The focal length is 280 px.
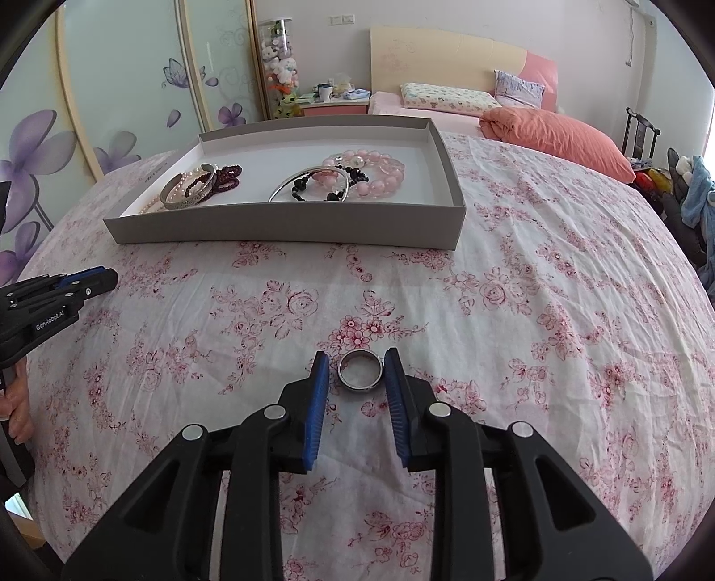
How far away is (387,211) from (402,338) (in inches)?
2.86

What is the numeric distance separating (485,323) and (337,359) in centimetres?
8.2

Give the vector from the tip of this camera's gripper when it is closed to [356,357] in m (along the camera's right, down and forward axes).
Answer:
(-0.001, -0.004, 0.001)

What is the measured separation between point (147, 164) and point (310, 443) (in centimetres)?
56.5

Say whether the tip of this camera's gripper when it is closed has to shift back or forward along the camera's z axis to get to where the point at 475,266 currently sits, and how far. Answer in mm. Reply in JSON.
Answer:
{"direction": "forward", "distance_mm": 37}

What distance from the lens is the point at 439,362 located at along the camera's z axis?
12.7 cm

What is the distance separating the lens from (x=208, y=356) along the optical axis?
132 millimetres

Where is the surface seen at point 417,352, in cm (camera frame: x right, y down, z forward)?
(3.0, 3.1, 13.1)

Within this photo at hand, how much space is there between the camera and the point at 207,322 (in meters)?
0.146

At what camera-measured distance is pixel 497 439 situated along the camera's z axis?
63 millimetres

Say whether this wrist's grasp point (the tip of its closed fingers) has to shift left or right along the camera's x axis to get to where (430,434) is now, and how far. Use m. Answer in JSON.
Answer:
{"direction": "right", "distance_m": 0.019}

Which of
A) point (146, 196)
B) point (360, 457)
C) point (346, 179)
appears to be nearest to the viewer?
point (360, 457)

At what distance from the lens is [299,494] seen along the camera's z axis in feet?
0.295

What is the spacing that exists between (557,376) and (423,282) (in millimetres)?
96

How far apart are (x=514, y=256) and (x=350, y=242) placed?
115 mm

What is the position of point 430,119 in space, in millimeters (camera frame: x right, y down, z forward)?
(87, -202, 275)

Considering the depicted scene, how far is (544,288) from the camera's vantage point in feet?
0.494

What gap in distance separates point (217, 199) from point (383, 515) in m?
0.275

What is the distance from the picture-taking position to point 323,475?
96mm

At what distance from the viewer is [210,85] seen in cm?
111.3

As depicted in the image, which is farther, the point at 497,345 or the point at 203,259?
the point at 203,259

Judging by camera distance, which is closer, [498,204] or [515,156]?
[498,204]

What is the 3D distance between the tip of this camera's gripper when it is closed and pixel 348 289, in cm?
4.7

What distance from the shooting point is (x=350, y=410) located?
11.4cm

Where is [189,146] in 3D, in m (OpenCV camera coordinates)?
(-0.235, -0.201, 0.297)

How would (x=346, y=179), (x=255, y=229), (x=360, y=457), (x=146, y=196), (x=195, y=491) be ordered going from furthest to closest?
(x=146, y=196) > (x=346, y=179) > (x=255, y=229) > (x=360, y=457) > (x=195, y=491)
